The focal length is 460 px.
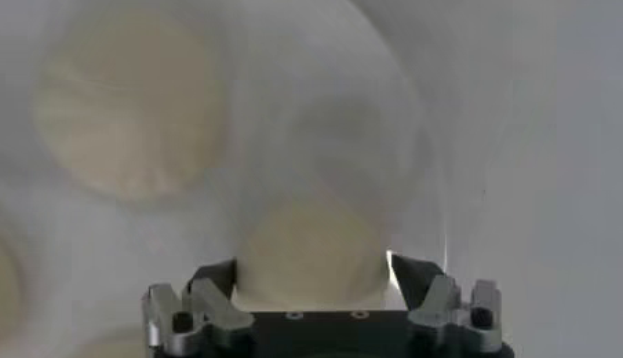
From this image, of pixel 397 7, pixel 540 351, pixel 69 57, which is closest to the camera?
pixel 69 57

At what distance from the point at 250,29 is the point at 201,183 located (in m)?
0.078

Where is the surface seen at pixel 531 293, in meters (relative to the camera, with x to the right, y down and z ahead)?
(0.142, 0.074, 0.299)

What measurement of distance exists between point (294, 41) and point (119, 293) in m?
0.147

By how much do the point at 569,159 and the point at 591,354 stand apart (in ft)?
0.459

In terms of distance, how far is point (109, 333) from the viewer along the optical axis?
8.43 inches

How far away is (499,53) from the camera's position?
27.3 centimetres

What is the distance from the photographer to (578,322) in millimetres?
316

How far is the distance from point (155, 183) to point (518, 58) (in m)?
0.224

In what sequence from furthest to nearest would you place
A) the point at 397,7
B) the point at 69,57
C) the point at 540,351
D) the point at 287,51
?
the point at 540,351 > the point at 397,7 > the point at 287,51 > the point at 69,57

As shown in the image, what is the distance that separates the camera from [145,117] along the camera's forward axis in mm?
206

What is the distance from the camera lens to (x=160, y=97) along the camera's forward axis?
8.14 inches

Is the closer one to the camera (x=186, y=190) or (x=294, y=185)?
(x=186, y=190)

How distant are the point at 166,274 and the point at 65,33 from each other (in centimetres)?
12.2

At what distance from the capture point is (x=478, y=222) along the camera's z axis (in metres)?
0.280

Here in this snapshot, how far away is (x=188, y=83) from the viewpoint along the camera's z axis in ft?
0.689

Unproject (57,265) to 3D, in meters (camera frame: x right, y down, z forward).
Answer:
(-0.117, 0.040, 0.205)

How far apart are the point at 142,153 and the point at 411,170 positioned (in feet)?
0.453

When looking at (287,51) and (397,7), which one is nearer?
(287,51)

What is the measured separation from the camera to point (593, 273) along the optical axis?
0.315 m

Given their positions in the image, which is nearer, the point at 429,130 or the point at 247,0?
the point at 247,0

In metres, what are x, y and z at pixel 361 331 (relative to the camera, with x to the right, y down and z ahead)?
(0.017, 0.052, 0.159)

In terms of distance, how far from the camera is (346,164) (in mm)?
243
